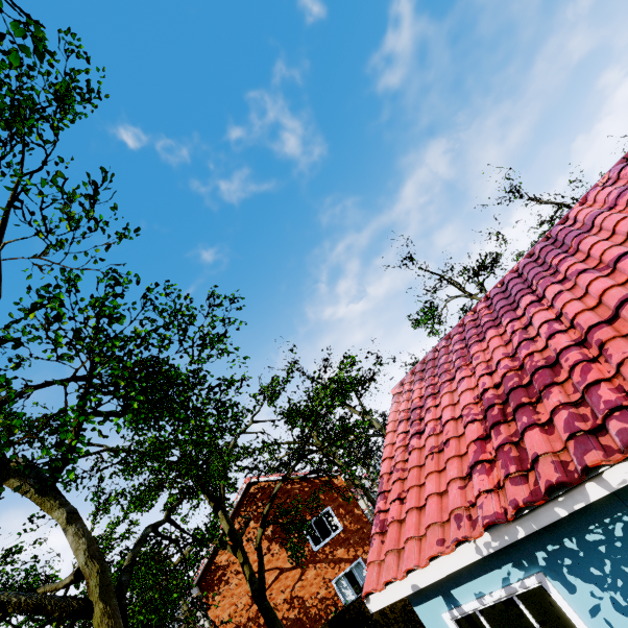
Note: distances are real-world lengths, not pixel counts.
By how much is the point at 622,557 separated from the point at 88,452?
713 centimetres

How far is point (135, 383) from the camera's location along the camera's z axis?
29.0 ft

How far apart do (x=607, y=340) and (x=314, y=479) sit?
19.5 meters

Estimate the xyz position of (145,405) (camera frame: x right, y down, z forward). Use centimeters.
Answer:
(-441, 240, 861)

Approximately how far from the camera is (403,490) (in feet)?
22.6

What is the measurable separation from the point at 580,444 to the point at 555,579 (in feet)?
6.96

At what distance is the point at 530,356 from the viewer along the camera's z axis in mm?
5883

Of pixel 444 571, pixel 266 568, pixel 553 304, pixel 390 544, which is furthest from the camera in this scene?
pixel 266 568

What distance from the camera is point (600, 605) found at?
13.9 ft

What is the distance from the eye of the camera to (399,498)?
676cm

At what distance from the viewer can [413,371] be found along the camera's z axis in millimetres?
10911

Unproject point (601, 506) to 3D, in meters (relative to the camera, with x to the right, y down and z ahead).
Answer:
(3.58, 2.41, 4.22)

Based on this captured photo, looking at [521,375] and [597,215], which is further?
[597,215]

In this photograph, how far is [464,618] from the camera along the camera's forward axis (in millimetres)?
5370

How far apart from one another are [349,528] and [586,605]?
57.2 feet

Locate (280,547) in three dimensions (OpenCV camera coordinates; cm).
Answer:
(-199, 1358, 1925)

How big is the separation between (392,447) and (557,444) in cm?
474

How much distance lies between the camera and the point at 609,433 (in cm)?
387

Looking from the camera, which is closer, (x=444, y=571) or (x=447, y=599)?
(x=444, y=571)

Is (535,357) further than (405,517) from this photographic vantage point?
No

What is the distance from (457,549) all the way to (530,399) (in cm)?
249

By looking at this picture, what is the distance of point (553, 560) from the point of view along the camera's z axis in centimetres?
455

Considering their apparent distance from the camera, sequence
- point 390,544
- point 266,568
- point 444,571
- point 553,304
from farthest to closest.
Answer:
1. point 266,568
2. point 553,304
3. point 390,544
4. point 444,571
